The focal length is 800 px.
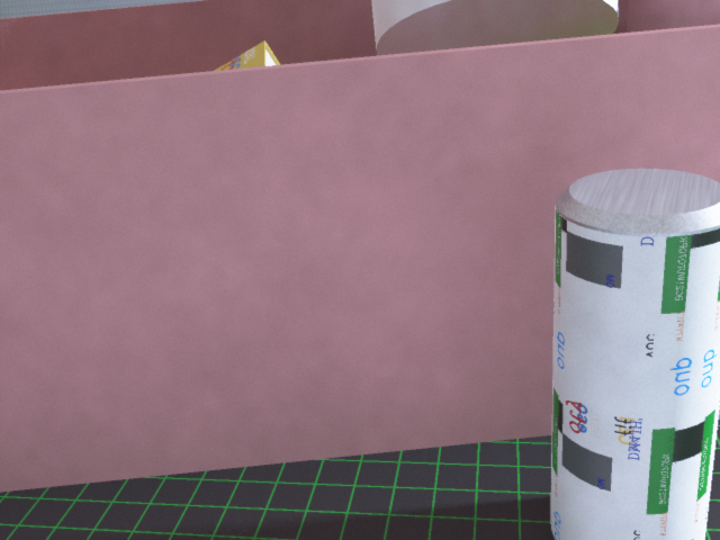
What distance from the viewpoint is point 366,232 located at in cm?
31.4

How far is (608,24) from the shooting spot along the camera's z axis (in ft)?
1.766

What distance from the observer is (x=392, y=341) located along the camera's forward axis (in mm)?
333

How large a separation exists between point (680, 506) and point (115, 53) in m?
0.564

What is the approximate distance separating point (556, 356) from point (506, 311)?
69 millimetres

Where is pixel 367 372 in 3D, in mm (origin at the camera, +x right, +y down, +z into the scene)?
(3, 43, 339)

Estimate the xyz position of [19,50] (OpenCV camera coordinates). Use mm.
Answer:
(-278, -179, 654)

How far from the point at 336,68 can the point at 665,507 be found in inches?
7.31

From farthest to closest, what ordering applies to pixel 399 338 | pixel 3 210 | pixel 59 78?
pixel 59 78
pixel 399 338
pixel 3 210

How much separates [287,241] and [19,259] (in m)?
0.104

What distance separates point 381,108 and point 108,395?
16.4cm

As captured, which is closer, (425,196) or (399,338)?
(425,196)

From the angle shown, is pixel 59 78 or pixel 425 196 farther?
pixel 59 78

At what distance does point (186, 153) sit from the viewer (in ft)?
0.977

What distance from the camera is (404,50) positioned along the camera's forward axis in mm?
562

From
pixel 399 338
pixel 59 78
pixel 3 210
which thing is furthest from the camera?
pixel 59 78

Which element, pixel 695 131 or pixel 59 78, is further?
pixel 59 78

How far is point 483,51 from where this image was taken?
29.0 cm

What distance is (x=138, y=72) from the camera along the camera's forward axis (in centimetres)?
66.6

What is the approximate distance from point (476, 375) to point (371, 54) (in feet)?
1.317

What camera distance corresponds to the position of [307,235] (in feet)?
1.027

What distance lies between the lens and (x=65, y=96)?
0.942 ft

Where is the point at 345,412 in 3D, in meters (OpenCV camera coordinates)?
(-0.006, 0.061, 0.345)
